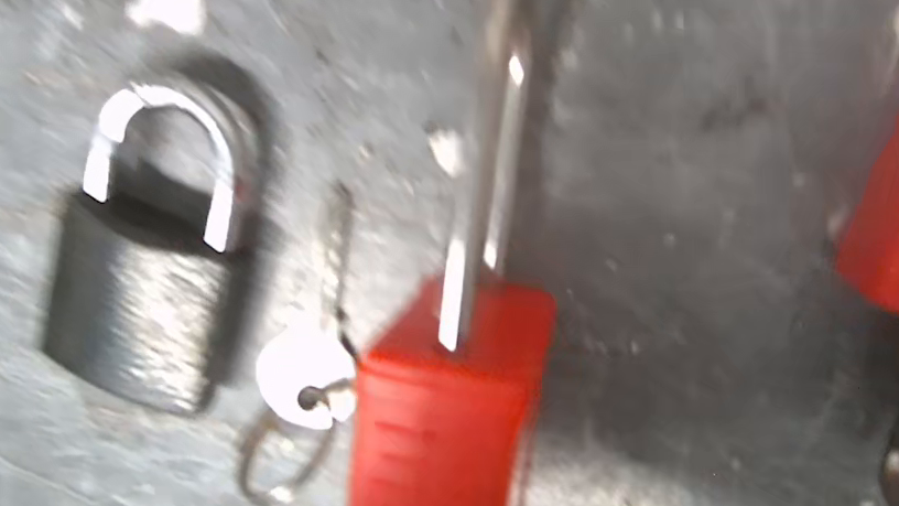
1. If each object's y is its pixel distance from the top edge of the image, which is farther from zero, the black padlock at x=143, y=272 or the red padlock at x=452, y=378?
the red padlock
2. If the red padlock at x=452, y=378 and the black padlock at x=143, y=272 were swept rightward together in the camera's view, which of the black padlock at x=143, y=272 or the red padlock at x=452, y=378 would be at the back, liable to be bumped from behind?
the black padlock
3. Which side of the photo is the black padlock at x=143, y=272 on, right or left?
left
